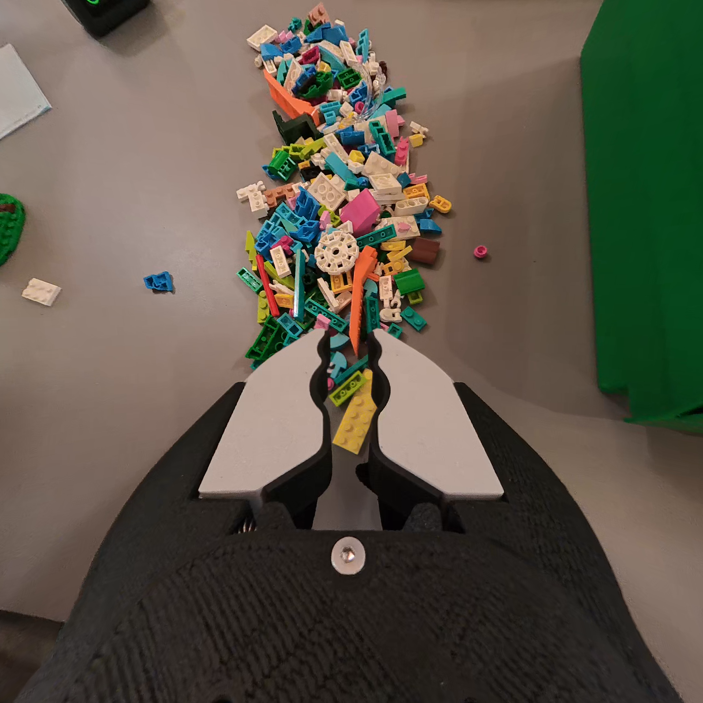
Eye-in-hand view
Pixel (642, 205) lies at roughly 140 millimetres from the camera.
From the lens, pixel (700, 203) is about 109 millimetres away.
The image puts pixel (78, 169) at a depth of 255 millimetres.
Pixel (198, 231) sits 224 millimetres from the camera.
